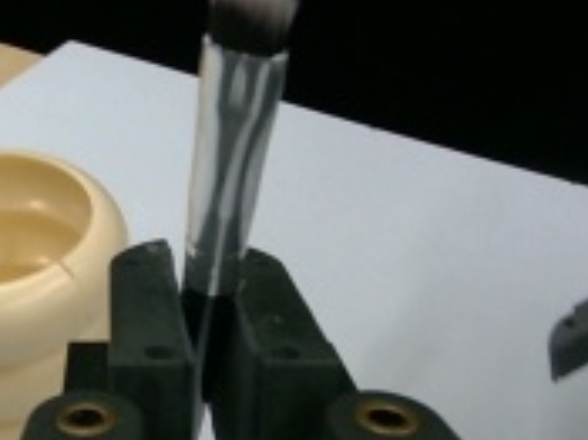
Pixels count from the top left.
[INFO] range to the surface at (324, 280) (centimeters): 39.6
[INFO] the surface at (341, 156) camera range (centimeters): 48.5
[INFO] Euclidean the surface at (341, 156)–the surface at (367, 105) (centimeters): 54.0
[INFO] the surface at (367, 105)-the surface at (462, 226) closer to camera: surface at (462, 226)
